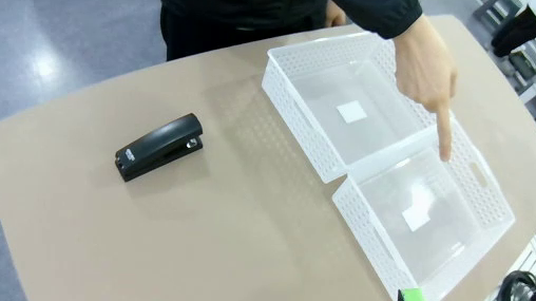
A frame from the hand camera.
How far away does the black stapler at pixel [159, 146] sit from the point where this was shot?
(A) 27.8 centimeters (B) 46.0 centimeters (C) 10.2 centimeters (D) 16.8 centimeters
B
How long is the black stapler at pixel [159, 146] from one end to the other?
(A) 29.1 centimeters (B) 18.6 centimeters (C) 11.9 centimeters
C
